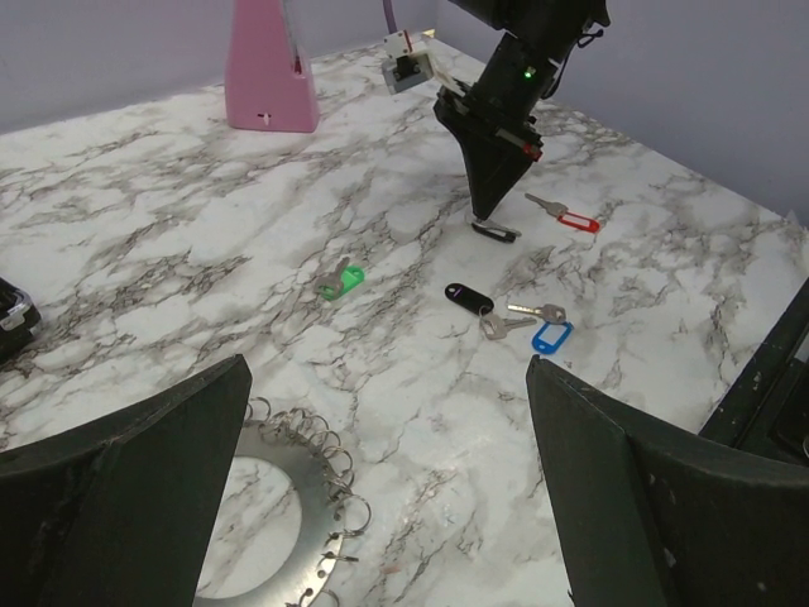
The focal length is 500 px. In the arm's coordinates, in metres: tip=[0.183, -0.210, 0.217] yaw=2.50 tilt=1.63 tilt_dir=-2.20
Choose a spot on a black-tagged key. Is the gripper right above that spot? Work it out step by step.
Black-tagged key: at (496, 230)
Where the gripper would land: (361, 572)
Error right in the picture: about 0.120 m
Error up in the picture: about 0.333 m
Picture right, in the arm's axes = (cos(yaw), sin(yaw)) = (cos(2.50), sin(2.50)) = (-0.801, 0.598)
Picture up, in the arm's axes = (-sin(yaw), cos(yaw)) = (-0.598, -0.801)
Move = error right * picture right + error up * picture up = 0.120 * (-0.801, 0.598) + 0.333 * (-0.598, -0.801) = (-0.295, -0.195) m
New position = tip + move = (0.183, -0.210) + (-0.295, -0.195) = (-0.112, -0.405) m
Distance to move = sqrt((-0.295)^2 + (-0.195)^2) = 0.354 m
Lined up (within 0.02 m)? 0.354 >= 0.02, so no
